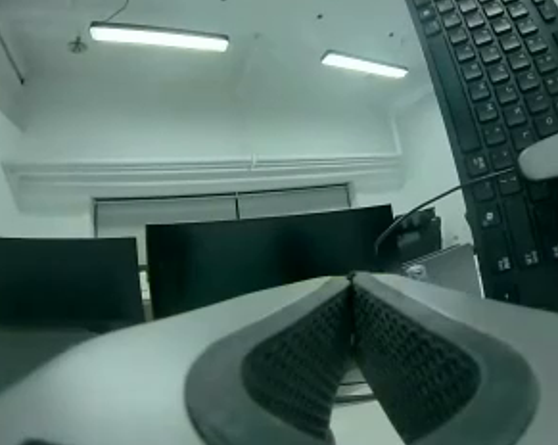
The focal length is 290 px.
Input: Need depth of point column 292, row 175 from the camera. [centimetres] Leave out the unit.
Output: 386.4
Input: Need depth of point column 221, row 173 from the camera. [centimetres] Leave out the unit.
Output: 359.4
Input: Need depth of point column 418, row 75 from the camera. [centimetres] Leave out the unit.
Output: 363.1
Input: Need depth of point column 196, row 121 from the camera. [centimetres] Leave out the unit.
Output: 356.8
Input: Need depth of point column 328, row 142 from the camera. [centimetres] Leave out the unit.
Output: 406.1
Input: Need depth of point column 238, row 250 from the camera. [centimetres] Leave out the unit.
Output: 55.0
